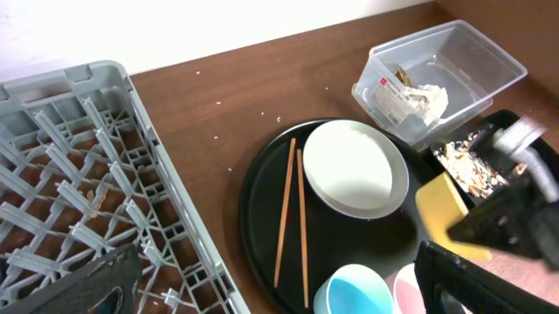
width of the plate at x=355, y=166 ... 18.8 centimetres
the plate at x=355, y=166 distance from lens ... 49.8 centimetres
